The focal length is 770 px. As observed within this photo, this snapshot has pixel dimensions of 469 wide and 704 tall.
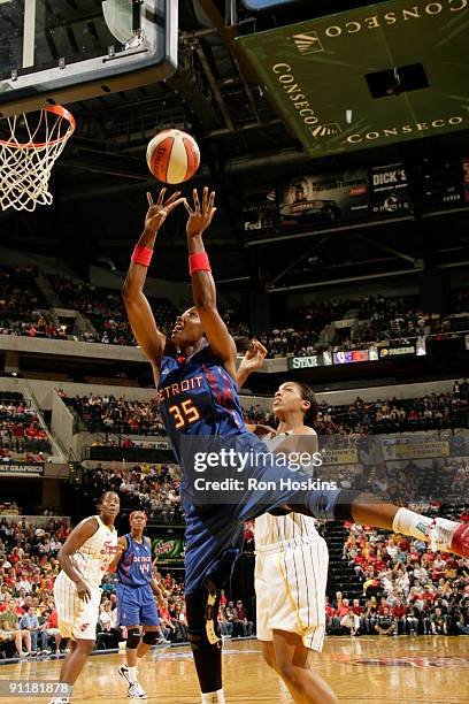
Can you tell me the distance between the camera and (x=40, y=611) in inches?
568

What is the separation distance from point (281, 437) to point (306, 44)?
1019 centimetres

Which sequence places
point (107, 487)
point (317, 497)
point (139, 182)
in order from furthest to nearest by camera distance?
point (139, 182), point (107, 487), point (317, 497)

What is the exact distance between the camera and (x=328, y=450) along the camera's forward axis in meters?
21.8

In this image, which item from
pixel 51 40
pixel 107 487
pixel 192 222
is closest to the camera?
pixel 192 222

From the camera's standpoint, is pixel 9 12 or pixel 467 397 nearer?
pixel 9 12

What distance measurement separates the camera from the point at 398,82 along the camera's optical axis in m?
15.1

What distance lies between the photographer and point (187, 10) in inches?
772

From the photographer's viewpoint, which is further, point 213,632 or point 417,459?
point 417,459

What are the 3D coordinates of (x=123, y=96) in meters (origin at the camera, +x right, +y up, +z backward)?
(-3.48, 8.02, -24.20)

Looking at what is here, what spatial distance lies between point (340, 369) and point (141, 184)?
1043 centimetres

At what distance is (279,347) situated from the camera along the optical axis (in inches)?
1212

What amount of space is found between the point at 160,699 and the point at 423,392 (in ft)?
73.9

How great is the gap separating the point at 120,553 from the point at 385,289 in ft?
81.9

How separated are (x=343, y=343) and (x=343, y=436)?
5230mm

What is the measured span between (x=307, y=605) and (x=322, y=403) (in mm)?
25736

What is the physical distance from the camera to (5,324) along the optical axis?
87.8 ft

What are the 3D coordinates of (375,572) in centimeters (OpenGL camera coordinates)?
(328, -512, -1797)

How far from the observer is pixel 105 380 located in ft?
98.7

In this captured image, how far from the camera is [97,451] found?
960 inches

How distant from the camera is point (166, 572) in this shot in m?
20.4

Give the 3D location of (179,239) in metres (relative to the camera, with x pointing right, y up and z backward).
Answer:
(-2.18, 4.48, -30.88)

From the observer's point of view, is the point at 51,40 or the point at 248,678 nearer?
the point at 51,40
